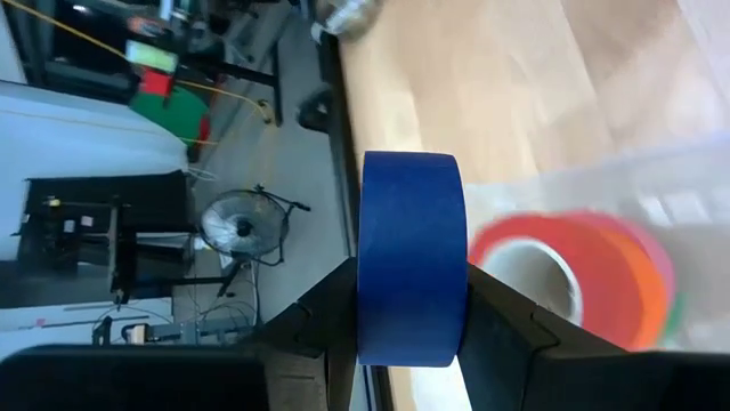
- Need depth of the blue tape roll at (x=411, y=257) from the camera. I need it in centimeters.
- The blue tape roll at (x=411, y=257) is at a depth of 8.4 centimeters.
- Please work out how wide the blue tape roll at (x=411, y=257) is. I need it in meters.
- The real-world width of the blue tape roll at (x=411, y=257) is close to 0.024 meters.
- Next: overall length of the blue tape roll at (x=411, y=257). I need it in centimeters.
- The maximum extent of the blue tape roll at (x=411, y=257) is roughly 5.6 centimeters.
